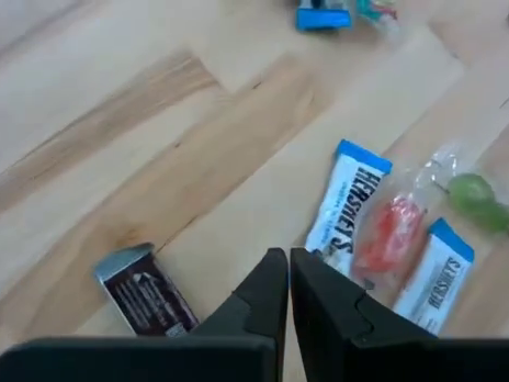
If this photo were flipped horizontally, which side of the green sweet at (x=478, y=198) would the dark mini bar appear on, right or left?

Right

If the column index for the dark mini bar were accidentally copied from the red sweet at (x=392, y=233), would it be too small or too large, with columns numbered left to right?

Too large

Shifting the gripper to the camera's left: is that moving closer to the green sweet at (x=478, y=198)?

No

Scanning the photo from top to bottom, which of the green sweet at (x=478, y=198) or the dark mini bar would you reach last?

The dark mini bar

